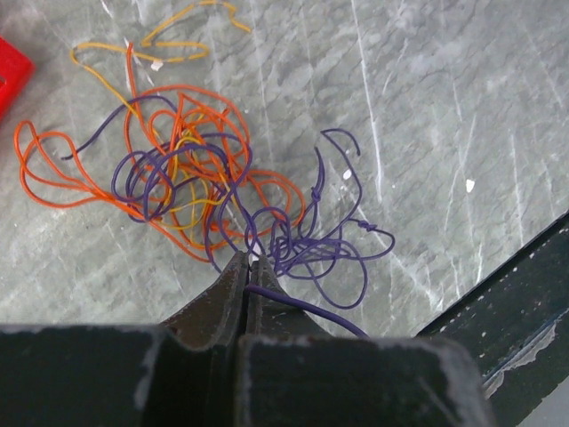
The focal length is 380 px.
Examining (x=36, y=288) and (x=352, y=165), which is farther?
(x=352, y=165)

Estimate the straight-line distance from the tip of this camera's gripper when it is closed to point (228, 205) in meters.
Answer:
0.10

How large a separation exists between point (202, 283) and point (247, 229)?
4.4cm

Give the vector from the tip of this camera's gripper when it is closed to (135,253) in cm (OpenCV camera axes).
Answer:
(-7.8, 0.6, 7.9)

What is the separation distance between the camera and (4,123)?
204 mm

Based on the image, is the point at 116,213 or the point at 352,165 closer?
the point at 116,213

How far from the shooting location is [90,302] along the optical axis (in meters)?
0.22

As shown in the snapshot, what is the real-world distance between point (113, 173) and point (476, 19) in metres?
0.29

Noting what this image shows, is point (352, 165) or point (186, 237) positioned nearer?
point (186, 237)

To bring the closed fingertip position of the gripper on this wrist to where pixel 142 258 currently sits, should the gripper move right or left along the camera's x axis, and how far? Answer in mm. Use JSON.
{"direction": "left", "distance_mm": 74}

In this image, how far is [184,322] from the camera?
8.0cm

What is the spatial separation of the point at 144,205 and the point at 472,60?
0.877 ft

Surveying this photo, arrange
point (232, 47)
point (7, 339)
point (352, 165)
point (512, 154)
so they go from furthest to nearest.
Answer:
point (512, 154) > point (352, 165) > point (232, 47) > point (7, 339)

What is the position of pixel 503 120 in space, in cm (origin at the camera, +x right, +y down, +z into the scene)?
(17.6, -7.5, 31.4)

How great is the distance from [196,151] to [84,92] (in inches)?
2.82

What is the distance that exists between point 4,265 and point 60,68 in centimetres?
11.6

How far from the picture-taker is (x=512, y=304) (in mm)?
323

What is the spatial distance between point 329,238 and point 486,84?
179mm

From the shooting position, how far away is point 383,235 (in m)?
0.28

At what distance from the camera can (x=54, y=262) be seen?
0.703 feet

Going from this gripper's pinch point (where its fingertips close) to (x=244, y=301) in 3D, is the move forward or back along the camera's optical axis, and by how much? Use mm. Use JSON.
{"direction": "back", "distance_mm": 53}

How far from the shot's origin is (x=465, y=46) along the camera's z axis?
0.30 meters

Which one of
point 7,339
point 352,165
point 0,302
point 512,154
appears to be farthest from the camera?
point 512,154

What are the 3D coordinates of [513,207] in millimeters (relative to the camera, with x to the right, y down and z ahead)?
(188, -5, 320)

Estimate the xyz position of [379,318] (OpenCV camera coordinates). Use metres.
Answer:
(0.069, 0.077, 0.284)

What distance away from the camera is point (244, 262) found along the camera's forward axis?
0.421ft

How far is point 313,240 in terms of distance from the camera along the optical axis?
0.26 meters
